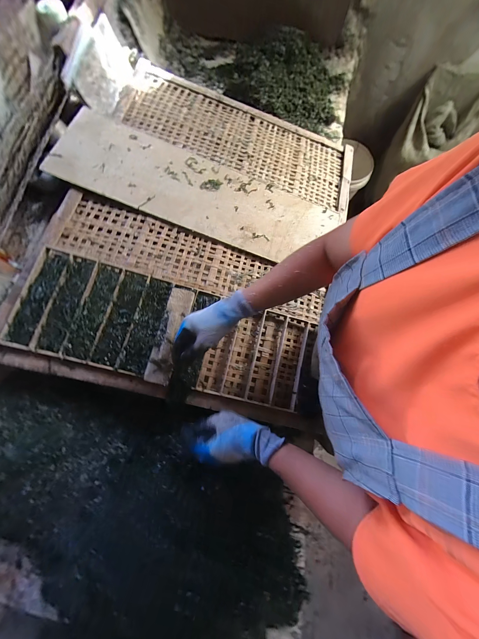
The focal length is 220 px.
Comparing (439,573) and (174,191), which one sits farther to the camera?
(174,191)

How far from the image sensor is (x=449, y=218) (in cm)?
16.7

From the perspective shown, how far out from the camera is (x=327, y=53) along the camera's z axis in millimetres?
964

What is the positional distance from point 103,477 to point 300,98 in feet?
4.432

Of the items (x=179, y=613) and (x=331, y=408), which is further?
(x=179, y=613)

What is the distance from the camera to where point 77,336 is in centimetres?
48.5

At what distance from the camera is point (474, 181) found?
0.155 m

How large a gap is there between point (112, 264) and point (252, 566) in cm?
71.0

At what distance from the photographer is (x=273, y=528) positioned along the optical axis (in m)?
0.492

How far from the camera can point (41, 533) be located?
18.58 inches

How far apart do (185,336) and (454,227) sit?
360mm

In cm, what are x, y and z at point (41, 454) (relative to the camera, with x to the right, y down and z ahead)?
(-43.1, 29.4, 48.4)

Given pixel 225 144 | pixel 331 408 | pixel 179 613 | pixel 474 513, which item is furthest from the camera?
pixel 225 144

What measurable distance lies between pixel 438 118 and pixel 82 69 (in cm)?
151.4

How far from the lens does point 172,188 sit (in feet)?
2.019

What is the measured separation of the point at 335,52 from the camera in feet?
3.159

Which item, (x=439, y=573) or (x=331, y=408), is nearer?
(x=439, y=573)

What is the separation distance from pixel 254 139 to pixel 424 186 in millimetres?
719

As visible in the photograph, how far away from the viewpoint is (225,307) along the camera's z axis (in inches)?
15.21

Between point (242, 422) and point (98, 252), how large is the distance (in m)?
0.520

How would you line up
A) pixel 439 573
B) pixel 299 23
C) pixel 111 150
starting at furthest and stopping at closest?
1. pixel 299 23
2. pixel 111 150
3. pixel 439 573

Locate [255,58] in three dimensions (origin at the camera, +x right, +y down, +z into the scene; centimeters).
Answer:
(6.0, -100.1, 85.4)

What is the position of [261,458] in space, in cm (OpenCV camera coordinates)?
(3.5, 22.7, 36.2)
